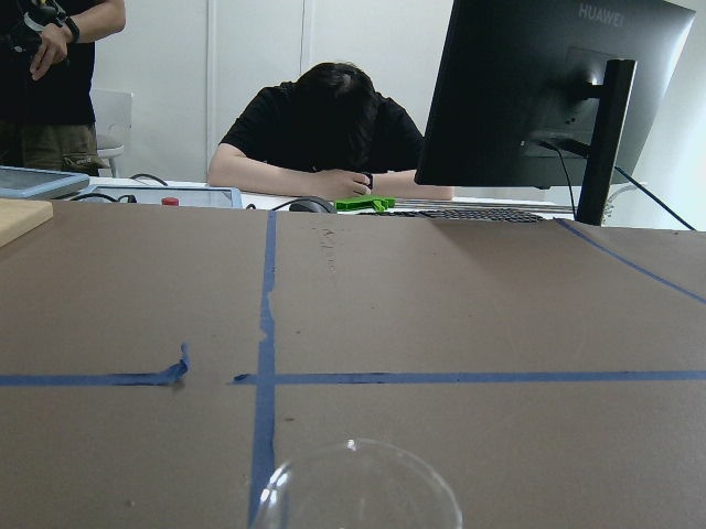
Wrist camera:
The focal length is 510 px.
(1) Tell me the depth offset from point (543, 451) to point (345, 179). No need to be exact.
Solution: 95cm
